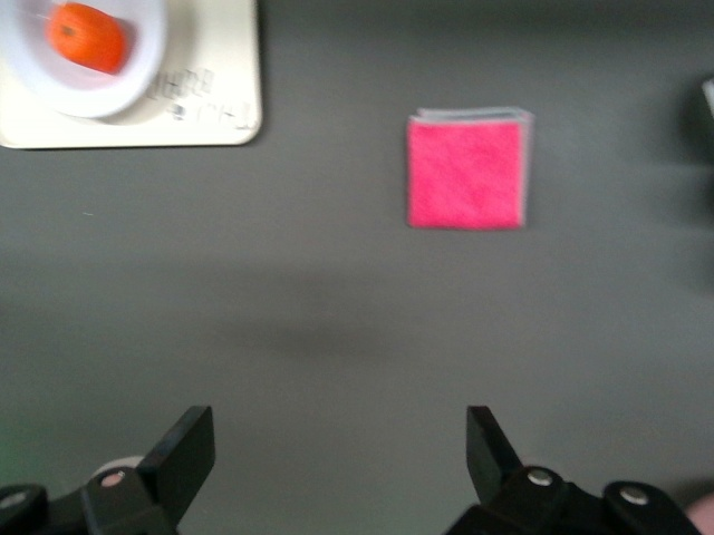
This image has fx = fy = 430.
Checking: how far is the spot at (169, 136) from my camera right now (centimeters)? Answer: Roughly 52.4 centimeters.
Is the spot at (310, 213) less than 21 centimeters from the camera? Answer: No.
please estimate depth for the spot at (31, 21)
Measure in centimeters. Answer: Roughly 52.9 centimeters.
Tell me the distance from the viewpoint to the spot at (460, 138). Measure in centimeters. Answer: Roughly 44.5 centimeters.
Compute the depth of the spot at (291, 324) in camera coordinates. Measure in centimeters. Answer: Roughly 54.7 centimeters.
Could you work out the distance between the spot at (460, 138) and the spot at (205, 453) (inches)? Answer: Roughly 15.4 inches.
